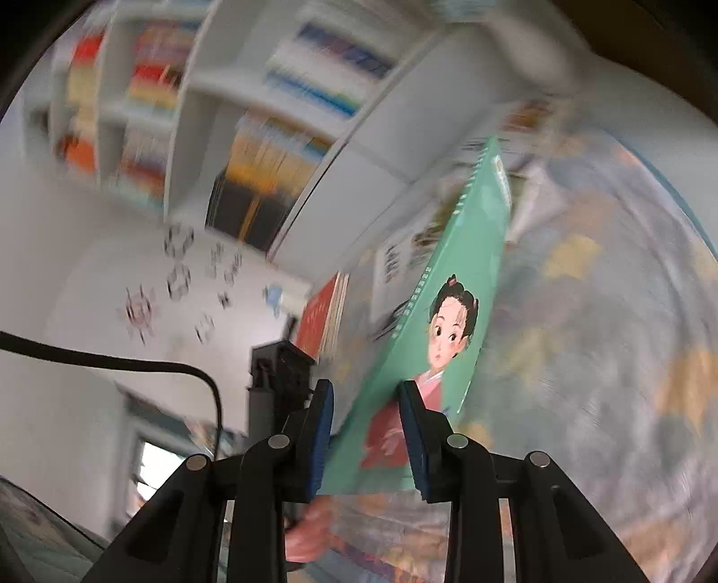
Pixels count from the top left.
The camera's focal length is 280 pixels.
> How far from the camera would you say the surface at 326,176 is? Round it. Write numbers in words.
Fifty-four centimetres.
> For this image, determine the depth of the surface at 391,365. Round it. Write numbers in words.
Thirteen centimetres.
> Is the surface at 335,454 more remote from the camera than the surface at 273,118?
No.
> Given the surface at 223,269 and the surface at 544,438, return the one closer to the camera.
The surface at 544,438.
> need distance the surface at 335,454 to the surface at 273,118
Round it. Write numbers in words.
Sixty-three centimetres.
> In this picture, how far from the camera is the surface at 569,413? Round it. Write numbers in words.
Fourteen centimetres.
